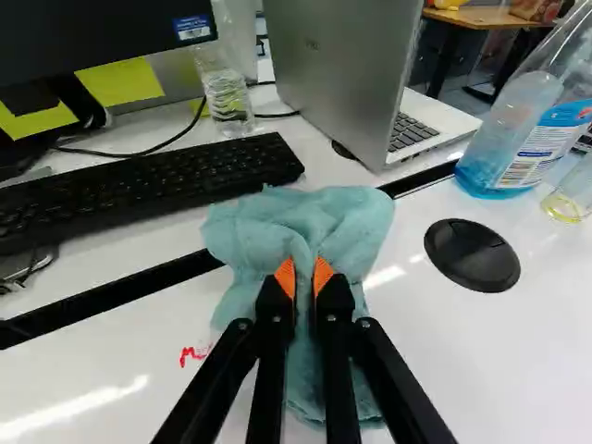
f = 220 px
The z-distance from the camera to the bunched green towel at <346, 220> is 18.5 cm.
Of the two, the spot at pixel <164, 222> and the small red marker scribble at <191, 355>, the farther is the spot at pixel <164, 222>.
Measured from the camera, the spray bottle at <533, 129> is 20.4 cm away.
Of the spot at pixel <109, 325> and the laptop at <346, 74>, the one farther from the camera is the laptop at <346, 74>.
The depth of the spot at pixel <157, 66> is 40.8 cm.
